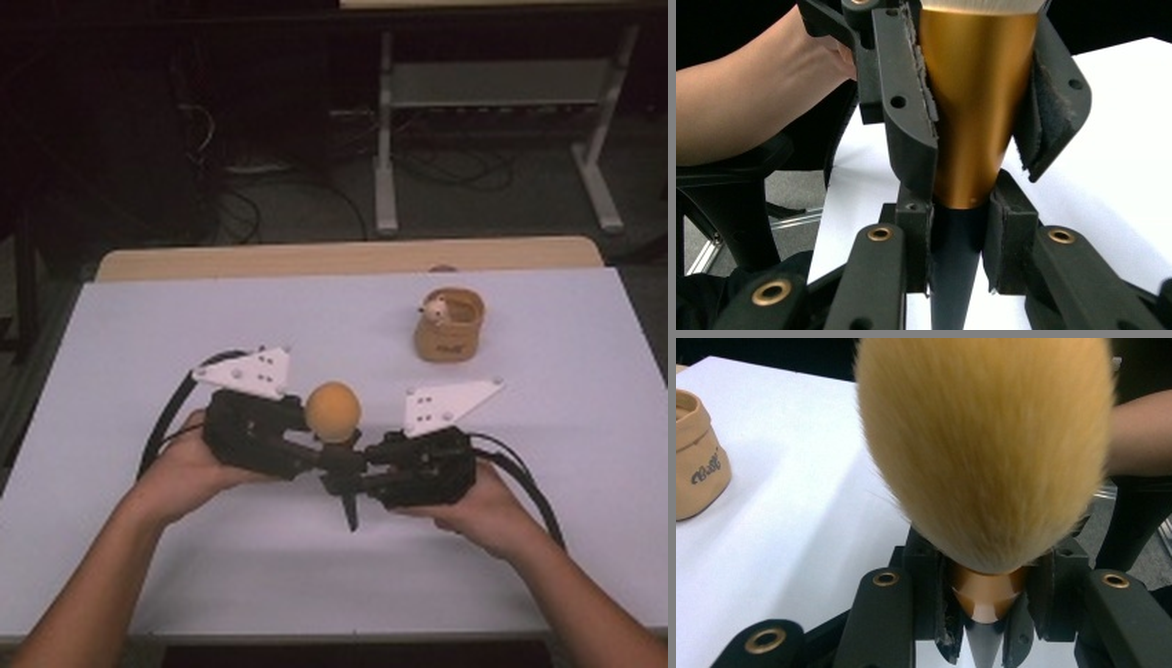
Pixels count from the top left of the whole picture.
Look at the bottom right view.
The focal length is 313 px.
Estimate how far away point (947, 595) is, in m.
0.093
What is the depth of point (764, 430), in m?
0.354
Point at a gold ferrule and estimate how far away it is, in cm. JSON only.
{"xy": [987, 592], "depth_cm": 8.6}
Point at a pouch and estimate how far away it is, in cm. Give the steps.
Location: (682, 460)
Opposite edges: (690, 393), (690, 516)
Size in pixels = 516 - 393 = 123 px
Actual size: about 10.1 cm
Depth = focal length * actual size / size in pixels = 313 * 10.1 / 123 = 25.7 cm
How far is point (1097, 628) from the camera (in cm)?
6.5
